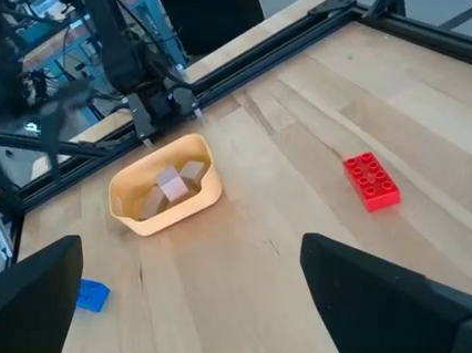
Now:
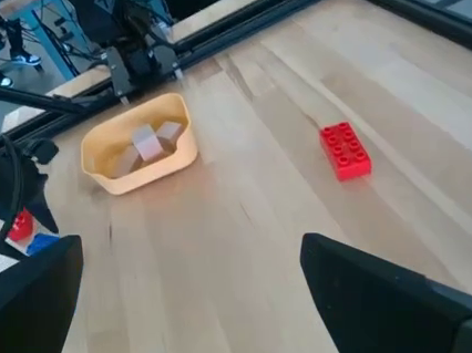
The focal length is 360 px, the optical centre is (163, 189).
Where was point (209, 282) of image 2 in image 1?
[244, 323]
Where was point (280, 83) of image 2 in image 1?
[299, 116]
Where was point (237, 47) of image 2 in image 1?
[254, 83]
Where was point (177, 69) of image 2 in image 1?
[197, 108]
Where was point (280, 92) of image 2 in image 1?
[300, 125]
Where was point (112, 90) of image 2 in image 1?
[134, 133]
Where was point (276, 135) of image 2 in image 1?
[299, 168]
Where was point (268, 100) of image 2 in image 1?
[288, 133]
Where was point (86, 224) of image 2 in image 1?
[117, 267]
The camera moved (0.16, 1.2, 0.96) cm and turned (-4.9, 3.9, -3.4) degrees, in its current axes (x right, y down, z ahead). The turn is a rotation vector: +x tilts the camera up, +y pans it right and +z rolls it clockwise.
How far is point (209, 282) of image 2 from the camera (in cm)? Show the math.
Same point in image 1: (244, 323)
Lens distortion: small
Corrected for the turn = (244, 323) rotated by (4.9, -3.9, 3.4) degrees = (210, 291)
Shift in y = 291 - 282 = 9 px, too small to triangulate
Depth ~ 36.0 cm
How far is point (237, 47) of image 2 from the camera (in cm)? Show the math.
Same point in image 1: (254, 83)
Lens distortion: small
Corrected for the turn = (254, 83) rotated by (4.9, -3.9, 3.4) degrees = (238, 56)
Shift in y = 56 - 47 = 9 px, too small to triangulate
Depth ~ 61.4 cm
